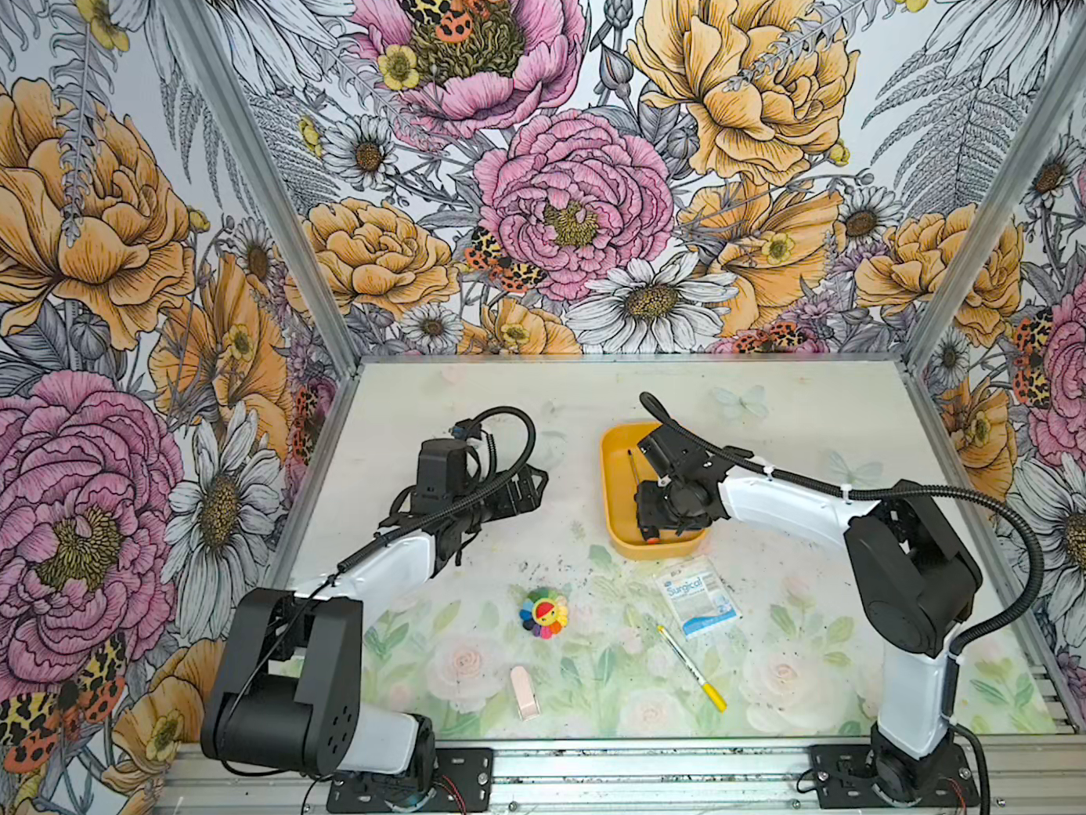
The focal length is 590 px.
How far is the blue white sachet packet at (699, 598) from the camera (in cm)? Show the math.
Real size ≈ 9.8 cm
Endpoints: (684, 568), (714, 629)
Size in pixels = √((714 − 684)² + (629 − 568)²) = 68 px
Distance from the camera = focal length × real size / size in pixels = 590 × 9.8 / 68 = 85.0 cm
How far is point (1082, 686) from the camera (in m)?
0.854
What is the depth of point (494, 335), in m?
1.242
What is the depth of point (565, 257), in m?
1.092
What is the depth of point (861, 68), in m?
0.851
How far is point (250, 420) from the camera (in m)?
0.940
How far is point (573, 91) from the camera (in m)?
0.879
